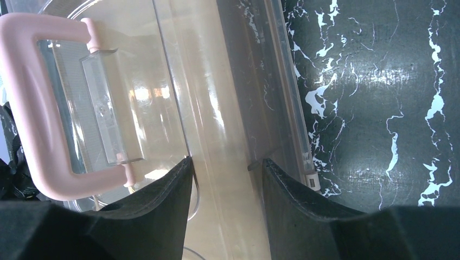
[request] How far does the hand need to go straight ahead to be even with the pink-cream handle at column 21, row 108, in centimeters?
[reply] 3.1 cm.
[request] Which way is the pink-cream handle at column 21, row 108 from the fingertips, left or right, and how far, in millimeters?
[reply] 135 mm to the left.
